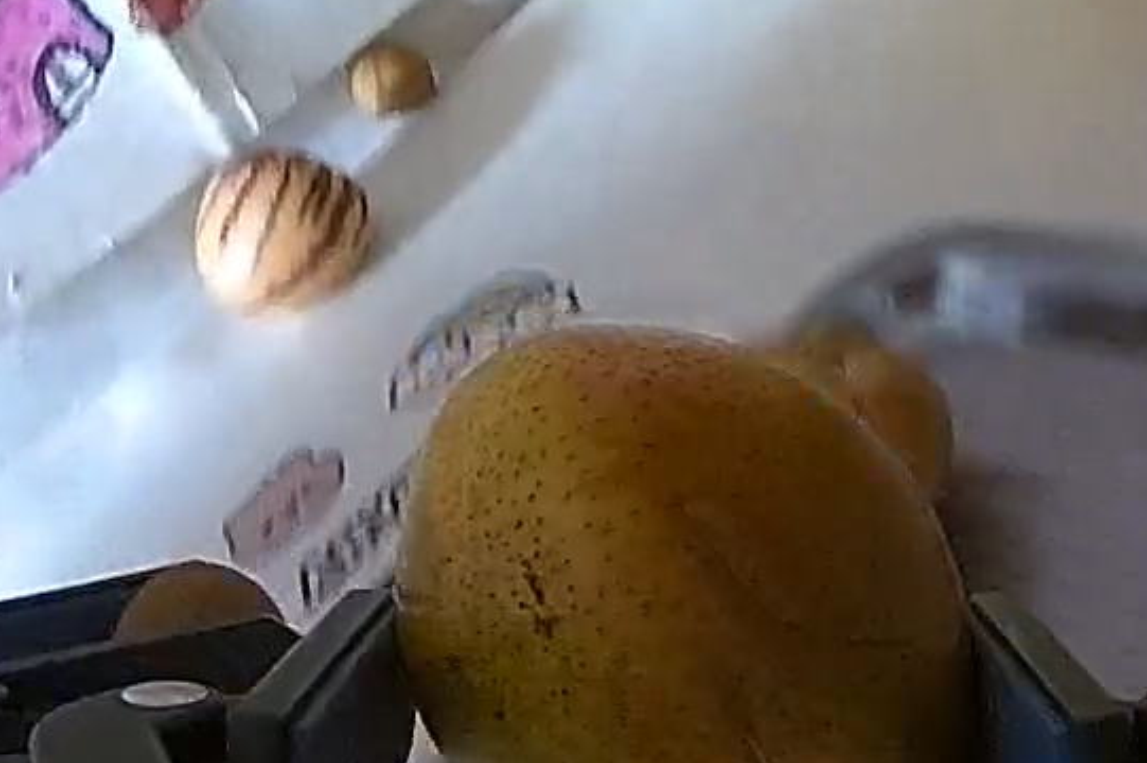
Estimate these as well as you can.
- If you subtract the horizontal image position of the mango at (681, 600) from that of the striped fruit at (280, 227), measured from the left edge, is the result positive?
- No
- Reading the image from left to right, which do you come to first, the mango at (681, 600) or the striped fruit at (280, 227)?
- The striped fruit
